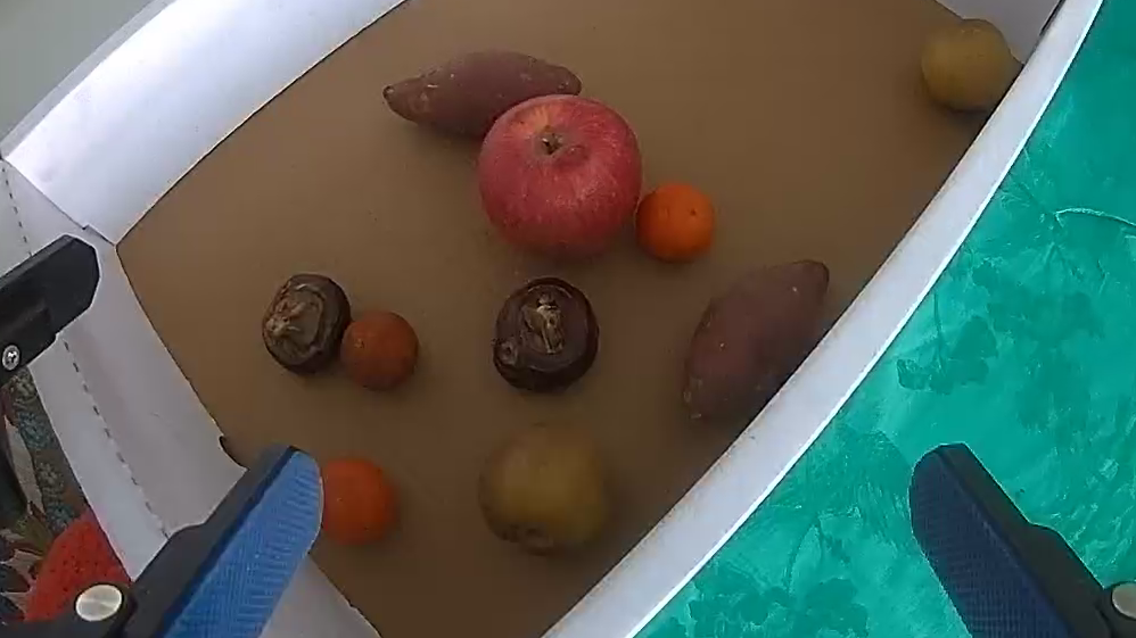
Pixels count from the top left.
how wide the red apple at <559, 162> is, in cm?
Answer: Close to 6.1 centimeters.
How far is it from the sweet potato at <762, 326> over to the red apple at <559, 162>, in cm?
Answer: I'd say 9.5 centimeters.
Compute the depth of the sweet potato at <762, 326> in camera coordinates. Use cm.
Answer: 25.1 centimeters from the camera.
